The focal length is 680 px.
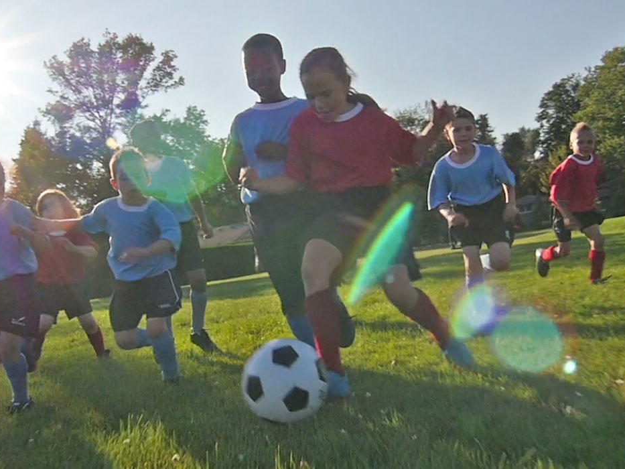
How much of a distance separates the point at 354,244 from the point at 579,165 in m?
4.97

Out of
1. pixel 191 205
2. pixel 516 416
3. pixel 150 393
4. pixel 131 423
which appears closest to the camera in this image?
pixel 516 416

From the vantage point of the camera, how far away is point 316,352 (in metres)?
3.44

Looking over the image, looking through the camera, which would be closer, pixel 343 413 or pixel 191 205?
pixel 343 413

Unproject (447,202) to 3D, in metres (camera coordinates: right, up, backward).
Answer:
(1.17, 0.28, -5.99)

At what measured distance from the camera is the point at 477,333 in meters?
5.29

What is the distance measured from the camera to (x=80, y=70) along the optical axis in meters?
36.6

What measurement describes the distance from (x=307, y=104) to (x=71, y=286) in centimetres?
323

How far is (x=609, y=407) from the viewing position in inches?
113

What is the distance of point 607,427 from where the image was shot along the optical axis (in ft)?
8.52

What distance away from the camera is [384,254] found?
3701 millimetres

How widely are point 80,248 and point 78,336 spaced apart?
14.5 feet

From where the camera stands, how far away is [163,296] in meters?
4.74

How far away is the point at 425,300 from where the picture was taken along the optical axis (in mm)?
3817

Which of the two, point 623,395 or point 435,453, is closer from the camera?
point 435,453

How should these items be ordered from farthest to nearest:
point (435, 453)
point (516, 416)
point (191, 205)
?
point (191, 205)
point (516, 416)
point (435, 453)

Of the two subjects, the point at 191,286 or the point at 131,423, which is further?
the point at 191,286

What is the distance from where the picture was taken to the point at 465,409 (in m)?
3.01

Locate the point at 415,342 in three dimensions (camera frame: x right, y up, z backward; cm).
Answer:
(77, -81, -518)

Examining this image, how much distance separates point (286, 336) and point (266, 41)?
10.0 feet

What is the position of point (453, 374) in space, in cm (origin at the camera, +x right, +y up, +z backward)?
(77, -77, -381)

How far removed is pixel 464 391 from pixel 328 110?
5.17 feet

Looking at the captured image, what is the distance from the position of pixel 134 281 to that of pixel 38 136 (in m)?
37.6
